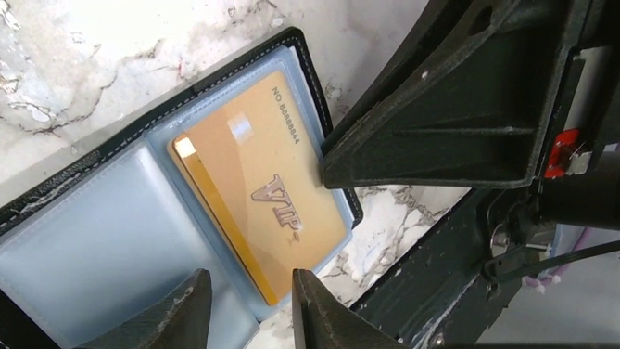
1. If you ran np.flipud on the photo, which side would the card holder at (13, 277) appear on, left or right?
left
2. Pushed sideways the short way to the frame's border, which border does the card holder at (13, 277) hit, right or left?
left
